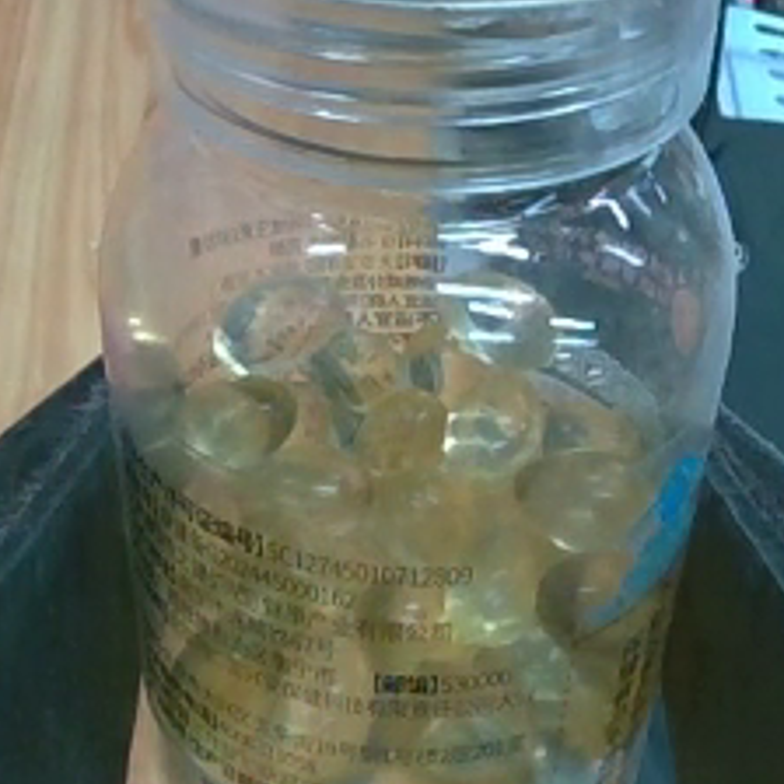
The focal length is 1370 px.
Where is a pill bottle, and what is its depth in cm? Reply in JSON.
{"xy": [421, 257], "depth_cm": 8.9}
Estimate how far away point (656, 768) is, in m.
0.267
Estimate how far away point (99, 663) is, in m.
0.112
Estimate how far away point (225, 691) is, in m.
0.107
